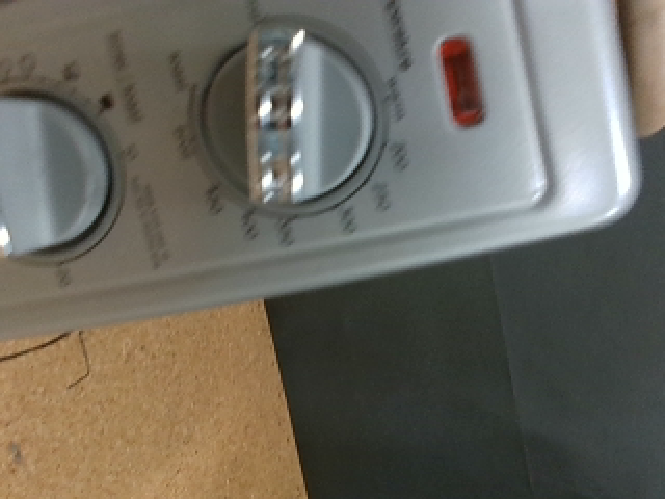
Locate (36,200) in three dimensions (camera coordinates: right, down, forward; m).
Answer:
(-0.067, -0.010, 0.140)

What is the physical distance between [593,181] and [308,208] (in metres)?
0.064

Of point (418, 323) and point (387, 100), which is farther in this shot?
point (418, 323)

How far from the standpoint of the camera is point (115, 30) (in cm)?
14.1

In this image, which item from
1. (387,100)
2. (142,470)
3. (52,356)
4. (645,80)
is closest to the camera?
(387,100)

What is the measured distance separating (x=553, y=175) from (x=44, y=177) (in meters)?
0.112

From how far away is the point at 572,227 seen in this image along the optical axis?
0.144 meters

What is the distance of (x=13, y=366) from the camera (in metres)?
0.280

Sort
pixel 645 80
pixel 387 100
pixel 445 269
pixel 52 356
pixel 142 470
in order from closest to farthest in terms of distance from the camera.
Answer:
pixel 387 100, pixel 645 80, pixel 52 356, pixel 142 470, pixel 445 269

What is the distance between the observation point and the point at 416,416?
53.1cm

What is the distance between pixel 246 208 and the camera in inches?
5.64

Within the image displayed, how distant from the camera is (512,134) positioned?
0.140 metres

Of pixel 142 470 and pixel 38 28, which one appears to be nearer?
pixel 38 28

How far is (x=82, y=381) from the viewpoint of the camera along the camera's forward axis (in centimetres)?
31.9

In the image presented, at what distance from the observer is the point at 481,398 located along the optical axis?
20.07 inches

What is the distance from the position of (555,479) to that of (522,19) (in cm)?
46.4

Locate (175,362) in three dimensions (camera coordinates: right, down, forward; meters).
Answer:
(-0.105, 0.073, 0.401)

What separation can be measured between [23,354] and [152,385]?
99mm

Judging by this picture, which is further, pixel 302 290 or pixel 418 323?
pixel 418 323

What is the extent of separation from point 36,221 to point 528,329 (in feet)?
1.342

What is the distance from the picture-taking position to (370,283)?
1.694 ft

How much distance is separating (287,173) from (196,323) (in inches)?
13.02

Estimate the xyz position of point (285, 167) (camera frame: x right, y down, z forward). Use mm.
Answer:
(-11, -15, 121)
